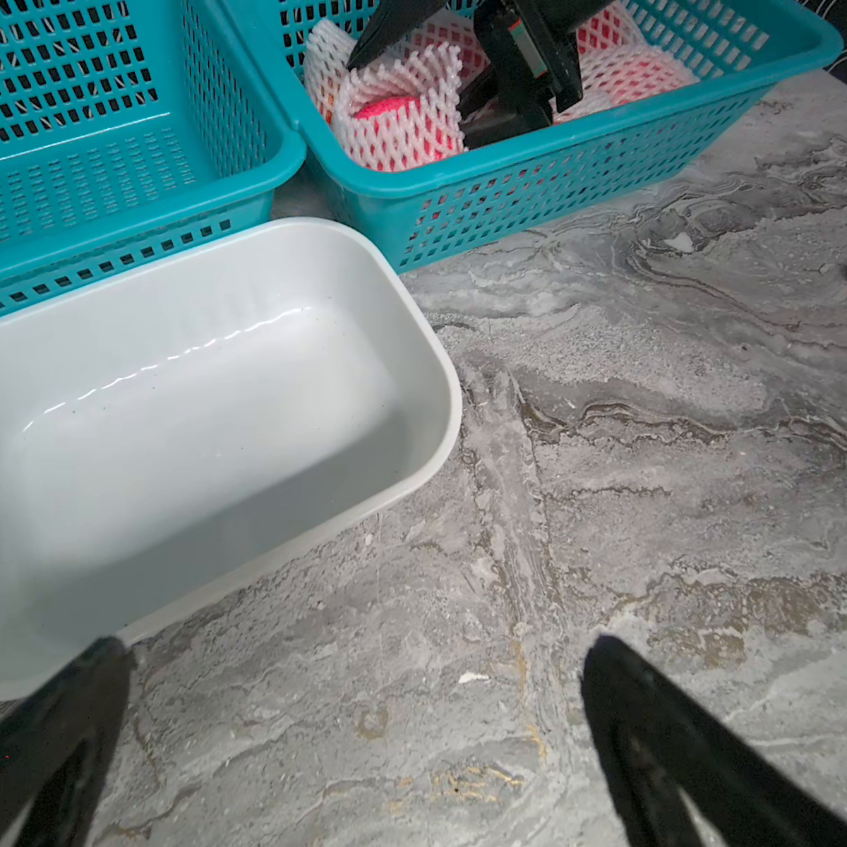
How far ahead along the tool axis is the white tub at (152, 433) from the TCP in centimeters? Tell me briefly. Answer: Around 17.6 centimetres to go.
Is the white tub on the left or right of the gripper as seen in the photo? Tell me briefly. Answer: The white tub? left.
